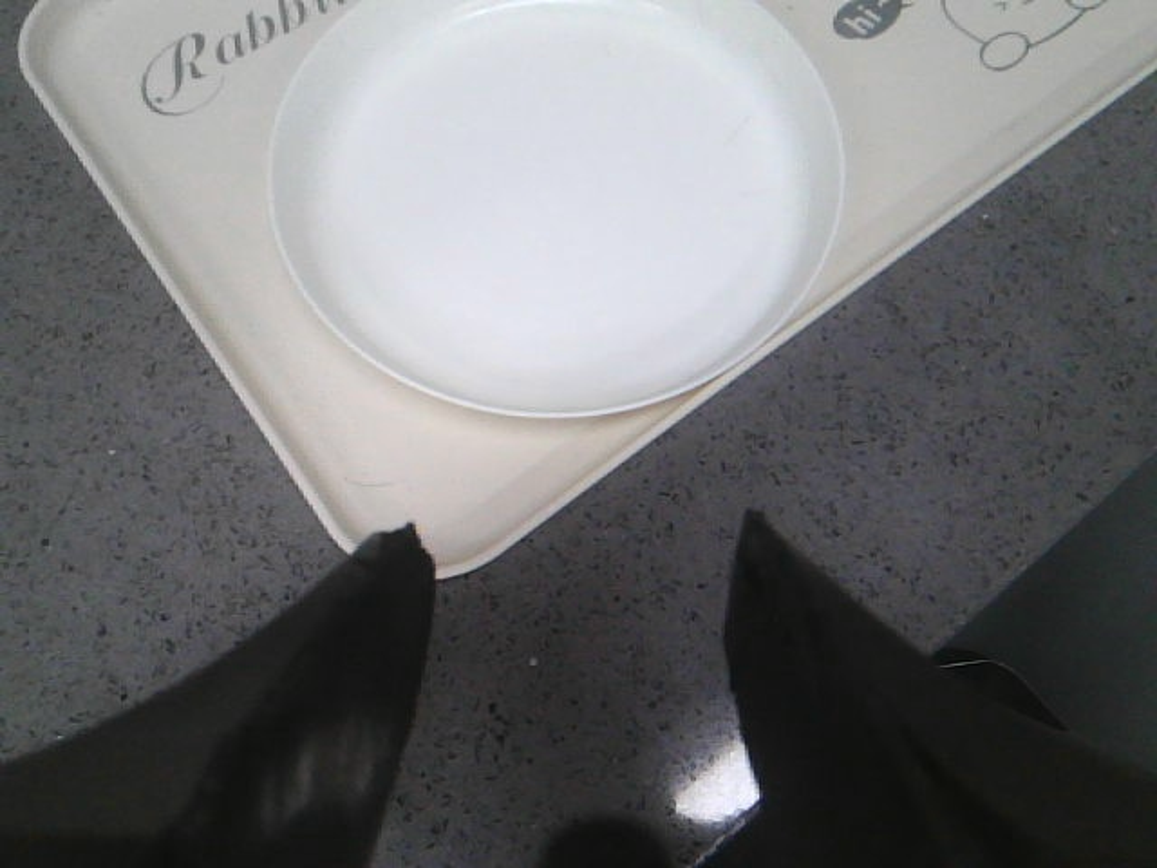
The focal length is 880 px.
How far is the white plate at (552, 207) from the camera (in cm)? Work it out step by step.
Real size ≈ 18.4 cm
Edge pixels: (272, 207), (839, 207)
Size in pixels = 839 - 272 = 567 px
Distance = focal length · real size / size in pixels = 880 · 18.4 / 567 = 28.6 cm
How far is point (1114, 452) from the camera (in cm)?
27.6
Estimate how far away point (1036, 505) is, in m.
0.270
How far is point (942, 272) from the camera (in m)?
0.300
